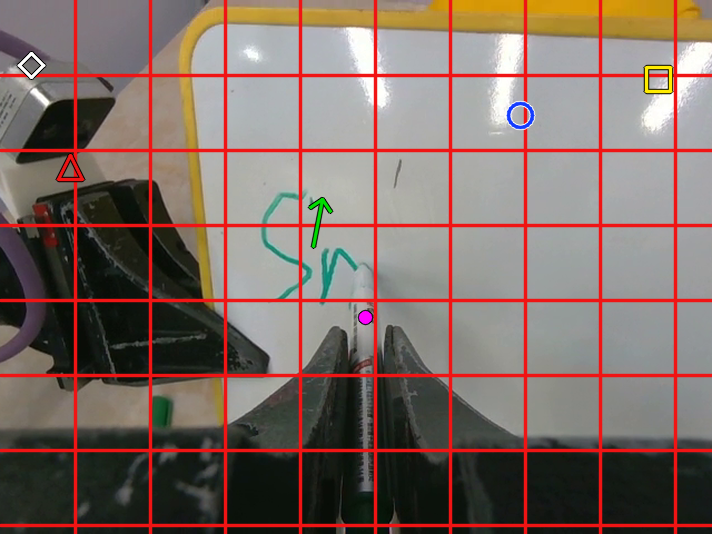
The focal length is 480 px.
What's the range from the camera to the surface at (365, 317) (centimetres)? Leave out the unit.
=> 15.6
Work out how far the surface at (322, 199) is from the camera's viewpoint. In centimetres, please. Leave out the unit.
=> 20.7
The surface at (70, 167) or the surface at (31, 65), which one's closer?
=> surface at (31, 65)
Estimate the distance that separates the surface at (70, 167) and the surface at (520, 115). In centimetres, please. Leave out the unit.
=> 22.4
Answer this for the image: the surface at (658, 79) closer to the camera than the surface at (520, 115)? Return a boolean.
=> true
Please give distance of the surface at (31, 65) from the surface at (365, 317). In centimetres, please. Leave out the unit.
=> 18.5
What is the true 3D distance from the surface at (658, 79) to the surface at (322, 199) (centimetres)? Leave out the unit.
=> 12.8
